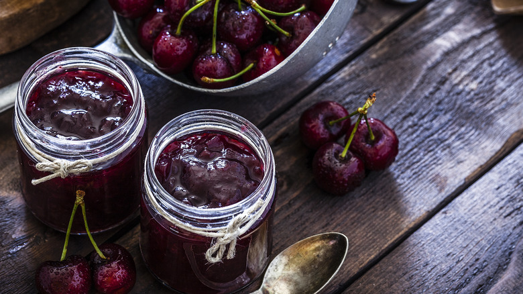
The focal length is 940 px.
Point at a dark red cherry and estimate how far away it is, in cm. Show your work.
Pixel: (375, 147)
Edge pixels: (359, 124), (389, 165)
Size in the image = sqrt((389 - 359)^2 + (165 - 124)^2) = 51 px
Real size ≈ 2.4 cm
Depth = focal length * real size / size in the image = 940 * 2.4 / 51 = 44.2 cm
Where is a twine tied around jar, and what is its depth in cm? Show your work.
Pixel: (71, 165)
Edge pixels: (35, 165), (134, 141)
Size in the image = sqrt((134 - 35)^2 + (165 - 141)^2) = 102 px
Real size ≈ 4.2 cm
Depth = focal length * real size / size in the image = 940 * 4.2 / 102 = 38.7 cm
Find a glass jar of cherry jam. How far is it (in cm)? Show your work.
Pixel: (80, 139)
Edge pixels: (75, 47), (84, 231)
Size in the image = sqrt((84 - 75)^2 + (231 - 47)^2) = 184 px
Real size ≈ 7.9 cm
Depth = focal length * real size / size in the image = 940 * 7.9 / 184 = 40.4 cm
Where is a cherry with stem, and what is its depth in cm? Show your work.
Pixel: (340, 161)
Edge pixels: (328, 192), (373, 94)
Size in the image = sqrt((373 - 328)^2 + (192 - 94)^2) = 108 px
Real size ≈ 5.0 cm
Depth = focal length * real size / size in the image = 940 * 5.0 / 108 = 43.5 cm
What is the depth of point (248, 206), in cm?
38.5
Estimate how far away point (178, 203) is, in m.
0.38
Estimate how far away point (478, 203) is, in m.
0.46
